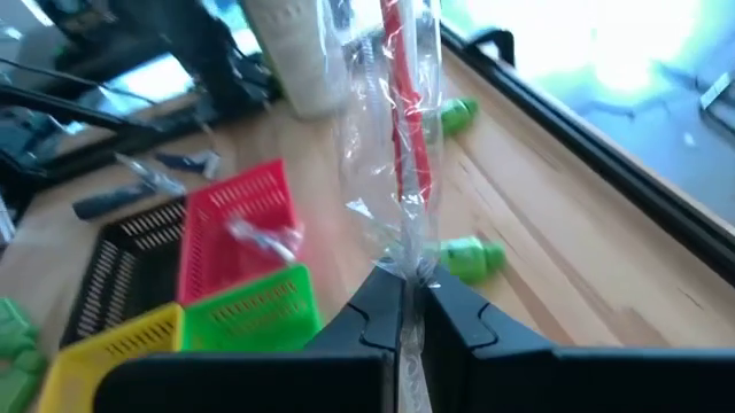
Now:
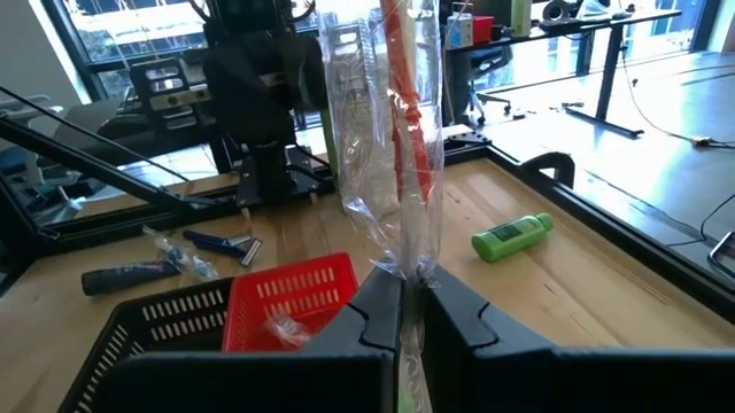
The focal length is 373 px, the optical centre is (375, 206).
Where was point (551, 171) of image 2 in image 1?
[494, 48]
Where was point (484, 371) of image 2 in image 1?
on the gripper
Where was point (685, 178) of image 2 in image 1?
[695, 21]
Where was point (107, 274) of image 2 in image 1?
[95, 200]
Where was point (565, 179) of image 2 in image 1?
[505, 56]
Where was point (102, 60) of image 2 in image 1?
out of view
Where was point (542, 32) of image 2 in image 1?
out of view
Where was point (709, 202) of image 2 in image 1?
[715, 46]
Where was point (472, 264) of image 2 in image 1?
hidden
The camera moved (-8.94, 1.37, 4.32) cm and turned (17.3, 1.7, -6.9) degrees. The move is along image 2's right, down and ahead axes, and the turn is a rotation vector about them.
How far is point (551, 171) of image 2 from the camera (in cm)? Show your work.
In image 1: (494, 48)
Lens distortion: small
Without the rotation = (494, 48) rotated by (-17.3, -1.7, 6.9) degrees = (484, 183)
Disparity in x = 484 - 551 = -67 px
Pixels from centre = 484 - 375 = 109 px
Depth = (focal length * move right - pixels from centre * move ahead) / disparity = (373 * (-8.94) - 109 * 4.32) / (-67) = (-3334.62 - 470.88) / (-67) = -3805.5 / (-67) = 56.8 cm
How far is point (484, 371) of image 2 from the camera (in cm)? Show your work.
In image 1: it moves with the camera, so can't triangulate
Depth ≈ 5.3 cm
